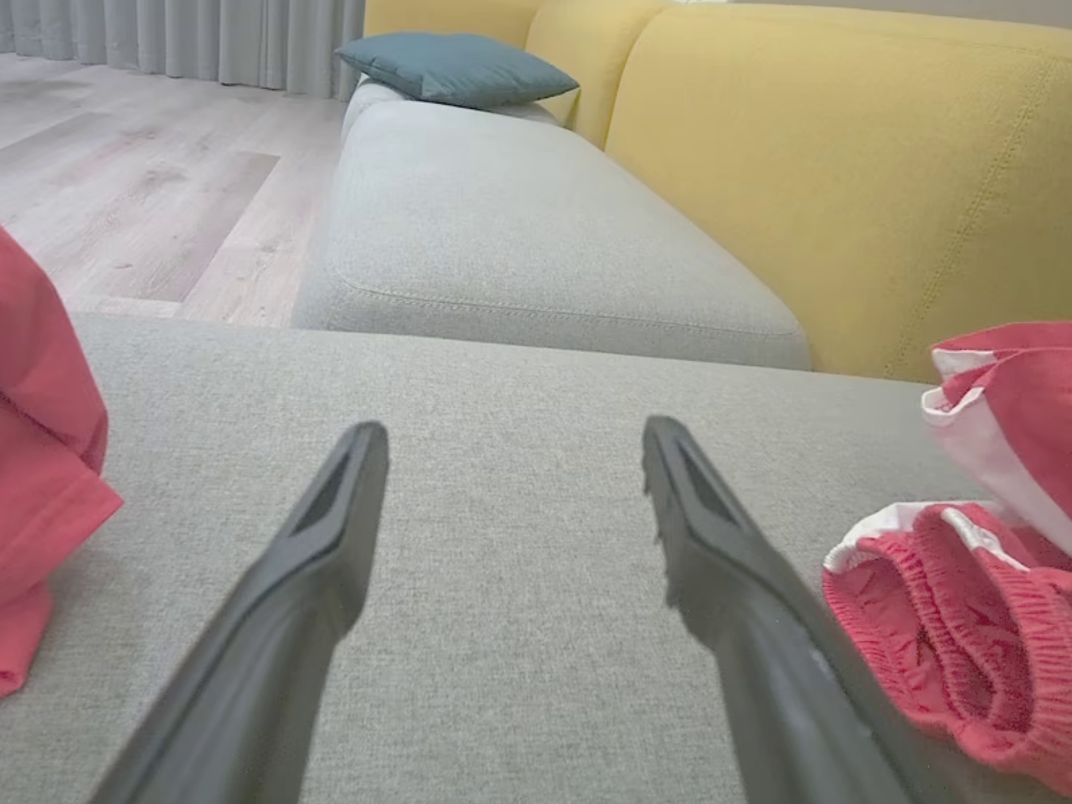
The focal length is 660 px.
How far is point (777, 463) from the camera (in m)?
0.377
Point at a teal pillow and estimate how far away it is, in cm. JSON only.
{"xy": [455, 66], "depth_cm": 159.3}
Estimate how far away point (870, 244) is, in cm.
71.7
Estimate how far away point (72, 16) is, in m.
3.064
